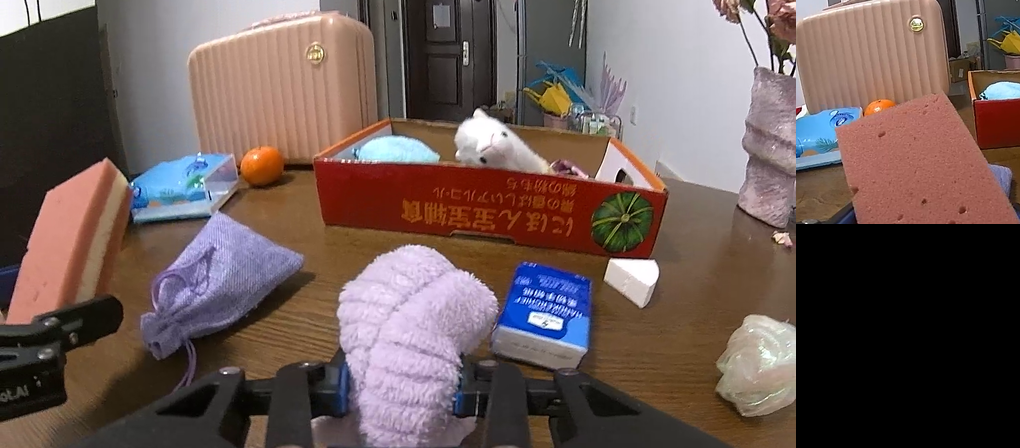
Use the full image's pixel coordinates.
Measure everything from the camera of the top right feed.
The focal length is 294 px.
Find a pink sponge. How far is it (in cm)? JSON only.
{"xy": [925, 187], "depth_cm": 13.2}
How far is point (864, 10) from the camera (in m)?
0.49
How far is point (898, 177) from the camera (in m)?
0.14
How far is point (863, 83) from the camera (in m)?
0.55
